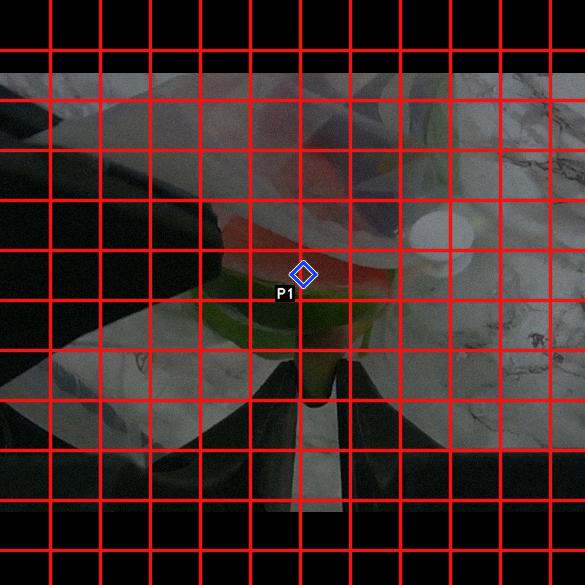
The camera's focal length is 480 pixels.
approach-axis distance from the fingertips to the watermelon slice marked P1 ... 9 millimeters.
